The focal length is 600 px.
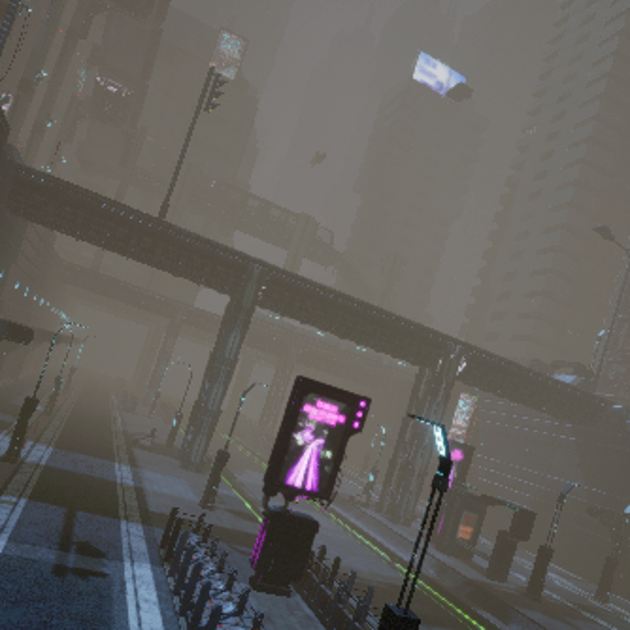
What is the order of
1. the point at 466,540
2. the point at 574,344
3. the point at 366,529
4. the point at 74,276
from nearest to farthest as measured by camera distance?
the point at 466,540 < the point at 366,529 < the point at 74,276 < the point at 574,344

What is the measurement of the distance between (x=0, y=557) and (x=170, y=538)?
4.33 metres

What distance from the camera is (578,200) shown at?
7827 cm

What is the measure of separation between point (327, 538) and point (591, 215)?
65.9m

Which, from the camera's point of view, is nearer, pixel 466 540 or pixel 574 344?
pixel 466 540

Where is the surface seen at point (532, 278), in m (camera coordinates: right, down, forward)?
(28.70, -4.43, 79.19)

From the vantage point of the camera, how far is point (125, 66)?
2571 inches

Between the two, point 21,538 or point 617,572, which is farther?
point 617,572

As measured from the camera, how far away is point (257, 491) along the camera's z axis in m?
39.8

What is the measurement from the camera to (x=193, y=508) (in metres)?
23.9

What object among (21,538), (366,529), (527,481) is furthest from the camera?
(527,481)

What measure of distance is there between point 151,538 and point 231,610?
675 centimetres

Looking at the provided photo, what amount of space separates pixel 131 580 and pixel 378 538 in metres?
20.2

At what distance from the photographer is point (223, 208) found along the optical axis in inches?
3225

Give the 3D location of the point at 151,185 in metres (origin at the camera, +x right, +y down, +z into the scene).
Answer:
(-20.55, -15.85, 79.66)

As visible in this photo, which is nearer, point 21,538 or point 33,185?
point 21,538

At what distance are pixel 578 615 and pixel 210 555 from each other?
63.5 feet

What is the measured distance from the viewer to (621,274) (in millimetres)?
64958

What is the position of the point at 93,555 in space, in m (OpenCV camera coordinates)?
(-5.66, 6.22, 15.08)

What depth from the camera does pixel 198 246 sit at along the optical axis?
3285cm

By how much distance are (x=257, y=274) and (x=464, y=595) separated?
1980cm

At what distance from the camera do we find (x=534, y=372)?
3961 cm

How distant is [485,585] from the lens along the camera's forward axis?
2610cm
